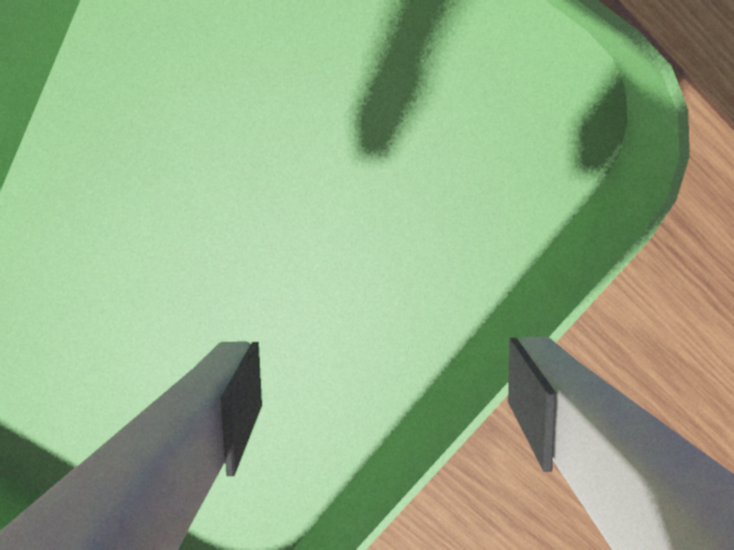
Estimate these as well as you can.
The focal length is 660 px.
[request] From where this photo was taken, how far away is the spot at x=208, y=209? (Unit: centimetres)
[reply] about 23.9 centimetres
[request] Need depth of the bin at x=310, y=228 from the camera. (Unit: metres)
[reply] about 0.237 metres
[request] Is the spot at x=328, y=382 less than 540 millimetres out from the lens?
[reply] yes
